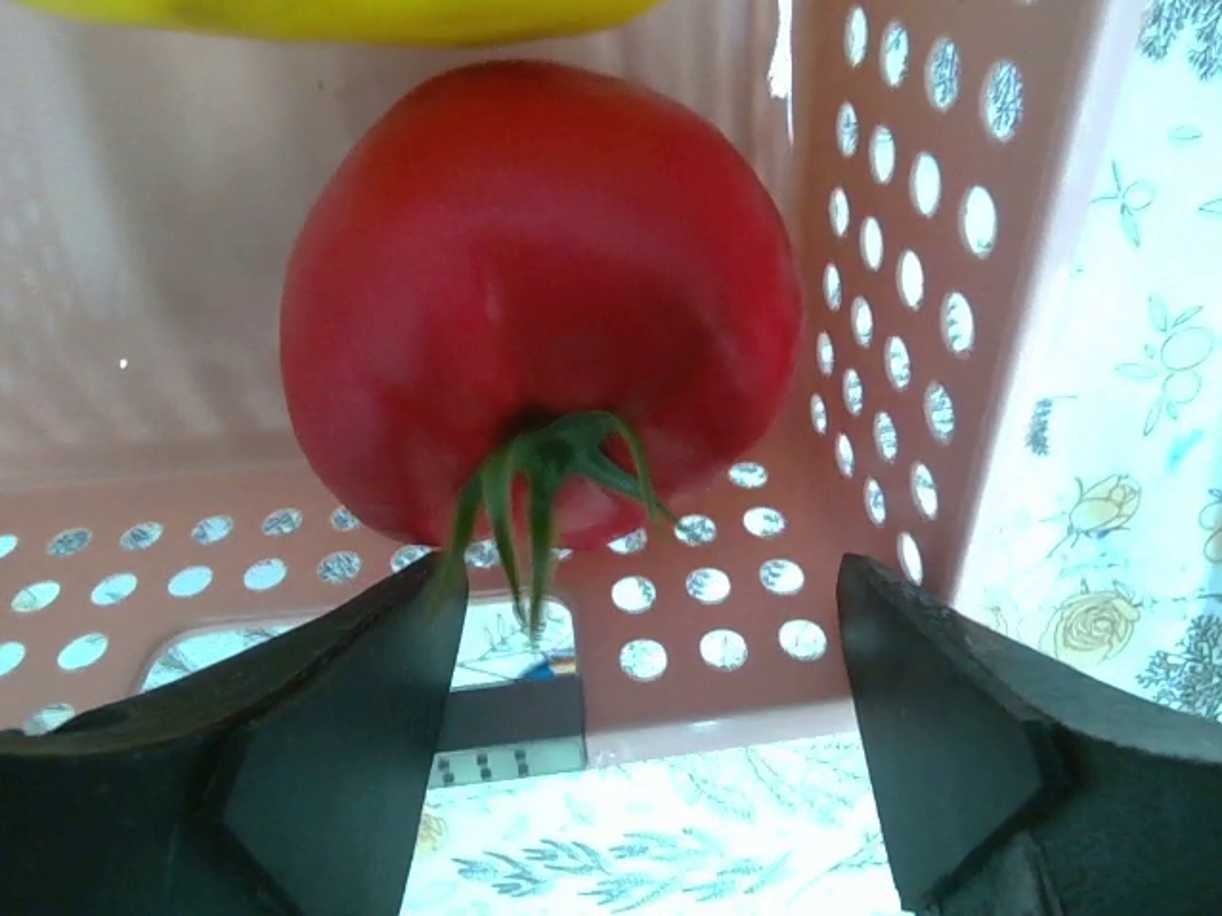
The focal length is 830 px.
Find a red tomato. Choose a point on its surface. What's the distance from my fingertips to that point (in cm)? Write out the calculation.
Where the fingertips would meet: at (647, 571), depth ≈ 14.9 cm
Red tomato: at (545, 272), depth ≈ 12.6 cm
Forward = object depth − fingertip depth = 12.6 − 14.9 = -2.3 cm
Right of the fingertips ≈ -1.5 cm
Down from the fingertips ≈ -4.9 cm
Total distance = √(forward² + right² + down²) = √((-2.3)² + (-1.5)² + (-4.9)²) = 5.6 cm
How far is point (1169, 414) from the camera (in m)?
0.208
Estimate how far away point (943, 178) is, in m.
0.120
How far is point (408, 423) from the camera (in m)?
0.132
